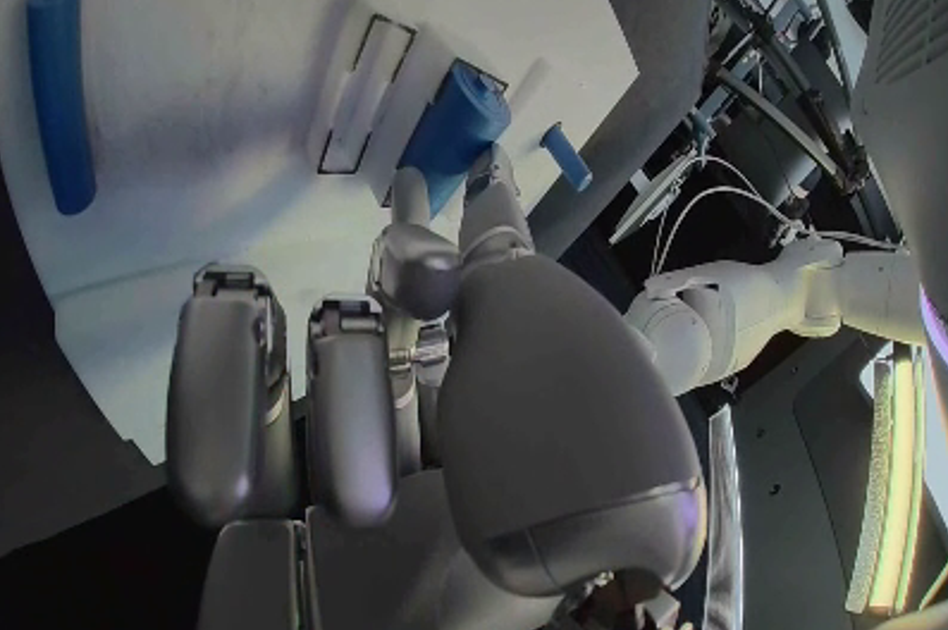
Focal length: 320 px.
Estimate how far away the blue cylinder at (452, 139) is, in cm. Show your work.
Real span: about 2.6 cm
Edge pixels: (422, 115), (476, 159)
Span in the image = sqrt((476 - 422)^2 + (159 - 115)^2) = 70 px
Depth = focal length * real span / span in the image = 320 * 2.6 / 70 = 11.9 cm
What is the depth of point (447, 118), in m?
0.117
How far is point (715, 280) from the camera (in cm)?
30.9
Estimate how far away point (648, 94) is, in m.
0.330
